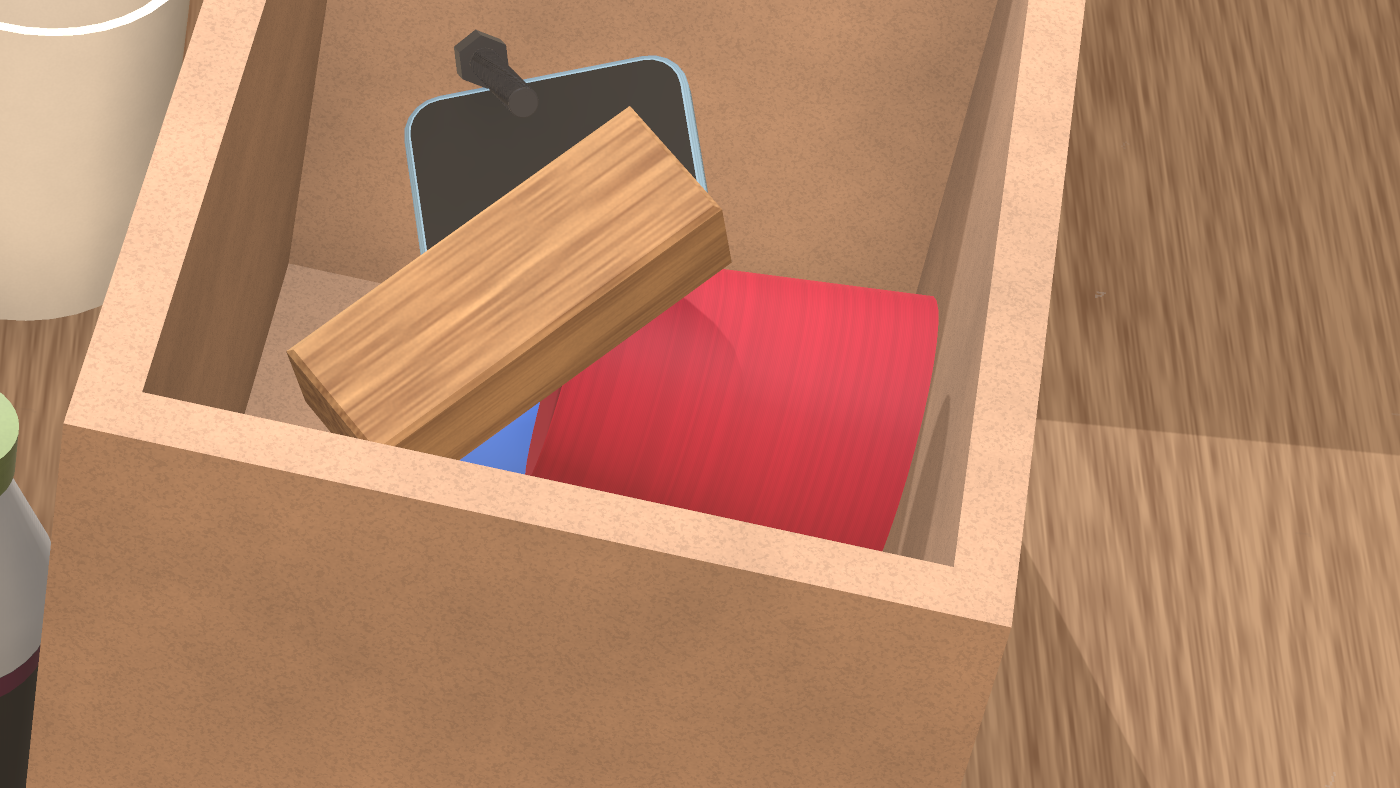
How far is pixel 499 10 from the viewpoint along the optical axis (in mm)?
1252

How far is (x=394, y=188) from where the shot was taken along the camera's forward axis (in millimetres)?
1301

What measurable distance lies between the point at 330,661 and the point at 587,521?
0.07 meters

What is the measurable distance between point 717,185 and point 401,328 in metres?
0.25

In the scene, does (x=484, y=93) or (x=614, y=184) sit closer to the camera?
(x=614, y=184)

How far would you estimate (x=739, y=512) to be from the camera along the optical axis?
1.08 meters

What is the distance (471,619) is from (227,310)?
0.604ft

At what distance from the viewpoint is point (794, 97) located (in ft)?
4.13

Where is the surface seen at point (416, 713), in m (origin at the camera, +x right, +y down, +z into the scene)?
(-0.061, 0.069, 1.017)

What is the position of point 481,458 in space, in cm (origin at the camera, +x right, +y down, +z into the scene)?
(-5.2, 1.5, 112.6)

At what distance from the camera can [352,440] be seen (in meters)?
0.98

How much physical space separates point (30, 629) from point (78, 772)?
0.174 ft

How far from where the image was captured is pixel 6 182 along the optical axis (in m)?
1.26

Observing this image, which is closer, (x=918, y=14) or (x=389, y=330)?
(x=389, y=330)

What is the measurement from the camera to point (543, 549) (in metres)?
0.98

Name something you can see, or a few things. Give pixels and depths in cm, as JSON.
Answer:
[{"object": "bolt", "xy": [493, 72], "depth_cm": 119.5}, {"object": "cup", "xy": [755, 407], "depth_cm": 107.4}]

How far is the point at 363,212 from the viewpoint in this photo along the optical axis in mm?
1309
